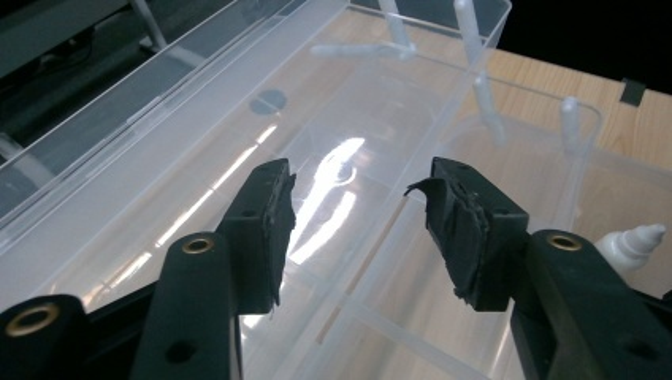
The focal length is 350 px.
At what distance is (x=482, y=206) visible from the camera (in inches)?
3.32

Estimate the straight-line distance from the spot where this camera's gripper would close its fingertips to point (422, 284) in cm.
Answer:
21.8

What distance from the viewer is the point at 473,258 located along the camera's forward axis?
0.09m

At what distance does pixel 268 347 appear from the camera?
277mm

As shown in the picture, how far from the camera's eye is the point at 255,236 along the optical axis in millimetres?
77

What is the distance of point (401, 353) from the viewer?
275 millimetres

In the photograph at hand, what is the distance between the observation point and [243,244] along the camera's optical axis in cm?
7.8

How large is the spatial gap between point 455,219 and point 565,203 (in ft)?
1.03

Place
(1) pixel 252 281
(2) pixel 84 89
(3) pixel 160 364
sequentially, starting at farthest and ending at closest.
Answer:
1. (2) pixel 84 89
2. (1) pixel 252 281
3. (3) pixel 160 364

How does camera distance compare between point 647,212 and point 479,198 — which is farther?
point 647,212

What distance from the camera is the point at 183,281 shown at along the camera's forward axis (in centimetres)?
6.2

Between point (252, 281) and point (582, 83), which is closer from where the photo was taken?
point (252, 281)

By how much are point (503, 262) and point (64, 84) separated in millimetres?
2018

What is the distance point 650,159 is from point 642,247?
19.1 cm

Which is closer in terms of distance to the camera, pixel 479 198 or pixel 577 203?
pixel 479 198

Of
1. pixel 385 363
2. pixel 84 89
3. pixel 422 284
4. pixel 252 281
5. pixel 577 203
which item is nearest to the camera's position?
pixel 252 281

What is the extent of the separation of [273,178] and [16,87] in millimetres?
2094

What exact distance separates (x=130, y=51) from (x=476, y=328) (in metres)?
1.96

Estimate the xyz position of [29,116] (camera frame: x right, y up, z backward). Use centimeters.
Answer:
(-130.0, 31.3, -144.7)

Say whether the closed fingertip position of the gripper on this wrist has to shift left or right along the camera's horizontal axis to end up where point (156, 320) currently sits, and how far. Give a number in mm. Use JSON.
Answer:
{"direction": "left", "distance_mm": 38}

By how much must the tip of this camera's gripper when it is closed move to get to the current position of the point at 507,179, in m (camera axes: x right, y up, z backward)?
(0.172, 0.019, -0.250)

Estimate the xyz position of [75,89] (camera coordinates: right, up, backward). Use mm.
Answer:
(-1173, 454, -1534)

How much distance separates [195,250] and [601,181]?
1.371 feet

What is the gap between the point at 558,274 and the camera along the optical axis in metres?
0.07

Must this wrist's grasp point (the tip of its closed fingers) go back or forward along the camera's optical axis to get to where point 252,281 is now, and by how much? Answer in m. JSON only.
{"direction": "back", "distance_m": 0.033}

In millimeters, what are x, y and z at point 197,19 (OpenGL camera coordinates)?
(-741, 911, -1824)

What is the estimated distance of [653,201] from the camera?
33.8 centimetres
